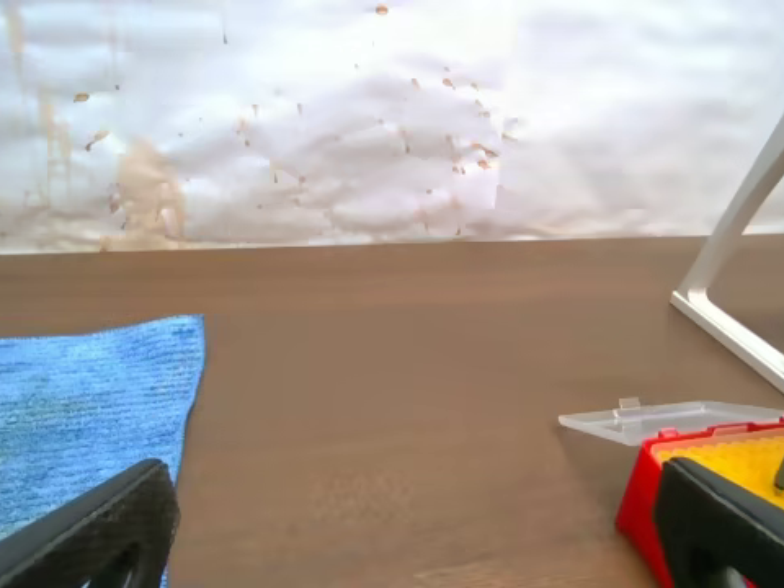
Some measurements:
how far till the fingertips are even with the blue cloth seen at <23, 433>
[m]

That'd be 0.169 metres.

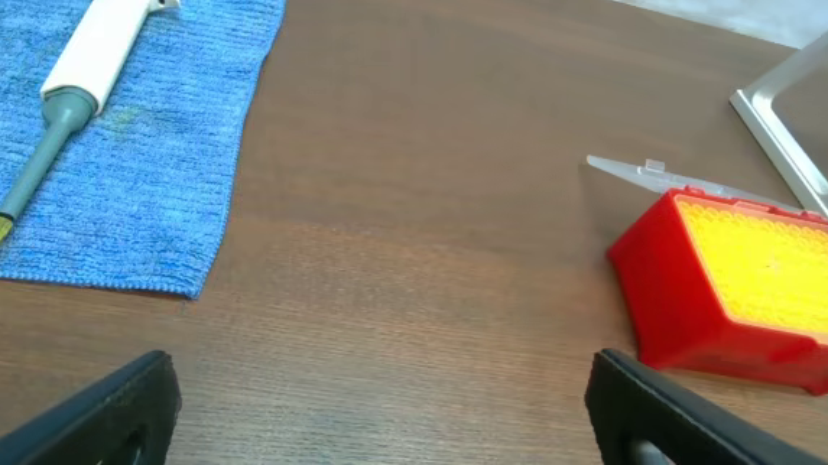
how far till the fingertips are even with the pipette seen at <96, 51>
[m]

That'd be 0.211 metres.

